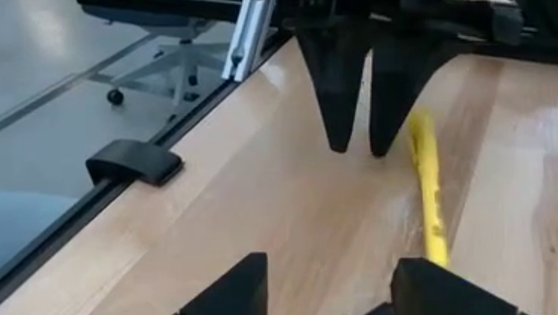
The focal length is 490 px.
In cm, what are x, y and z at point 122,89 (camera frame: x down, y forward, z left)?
(-29.7, 216.3, 69.1)

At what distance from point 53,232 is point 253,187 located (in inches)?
4.40

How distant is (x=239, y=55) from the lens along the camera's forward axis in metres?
0.397

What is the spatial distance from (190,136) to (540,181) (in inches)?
8.52

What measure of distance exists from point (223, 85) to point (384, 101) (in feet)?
0.488

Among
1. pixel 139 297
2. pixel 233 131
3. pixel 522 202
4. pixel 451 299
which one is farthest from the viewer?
pixel 233 131

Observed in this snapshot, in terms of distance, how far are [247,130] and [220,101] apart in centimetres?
4.8

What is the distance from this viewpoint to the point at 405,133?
314 millimetres

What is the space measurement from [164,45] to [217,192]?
2343 millimetres

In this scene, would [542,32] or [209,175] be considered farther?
[542,32]

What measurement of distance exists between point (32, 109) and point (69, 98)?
15.8 centimetres

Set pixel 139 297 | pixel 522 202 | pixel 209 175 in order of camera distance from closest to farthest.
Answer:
pixel 139 297, pixel 522 202, pixel 209 175

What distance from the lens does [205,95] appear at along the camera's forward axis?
37.3 cm

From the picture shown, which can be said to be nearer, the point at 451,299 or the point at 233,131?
the point at 451,299

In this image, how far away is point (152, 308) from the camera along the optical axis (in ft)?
0.708

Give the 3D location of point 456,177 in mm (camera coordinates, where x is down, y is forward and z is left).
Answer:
(11, 276, -102)

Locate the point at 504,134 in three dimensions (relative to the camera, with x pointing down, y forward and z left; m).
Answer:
(-0.014, 0.308, -0.143)

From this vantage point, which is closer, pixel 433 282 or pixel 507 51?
pixel 433 282

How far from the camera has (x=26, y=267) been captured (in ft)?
0.792

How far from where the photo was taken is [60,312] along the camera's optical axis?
0.712 ft

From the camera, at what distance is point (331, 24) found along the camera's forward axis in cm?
24.9

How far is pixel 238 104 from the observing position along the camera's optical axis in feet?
1.177

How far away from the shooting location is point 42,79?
2.308 meters
